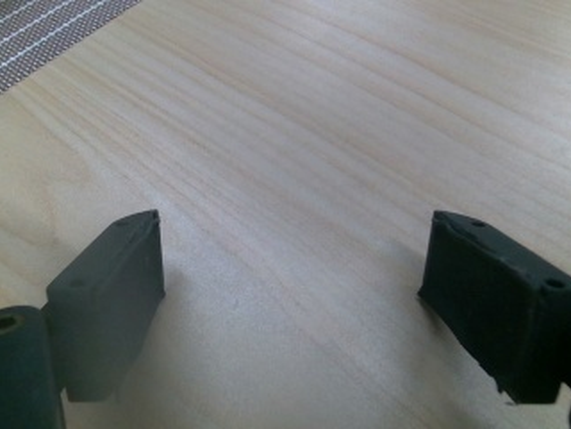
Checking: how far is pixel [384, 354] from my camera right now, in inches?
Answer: 3.9 inches
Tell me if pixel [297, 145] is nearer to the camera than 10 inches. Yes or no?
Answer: Yes
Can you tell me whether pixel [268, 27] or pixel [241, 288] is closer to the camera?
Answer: Pixel [241, 288]
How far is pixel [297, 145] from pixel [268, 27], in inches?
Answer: 2.5 inches
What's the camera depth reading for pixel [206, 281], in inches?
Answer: 4.2 inches
